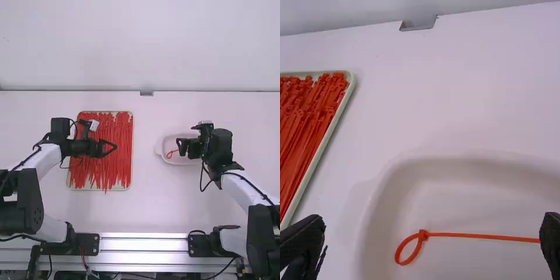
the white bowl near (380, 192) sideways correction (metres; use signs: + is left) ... 0.050
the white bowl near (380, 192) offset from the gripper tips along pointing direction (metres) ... 0.100
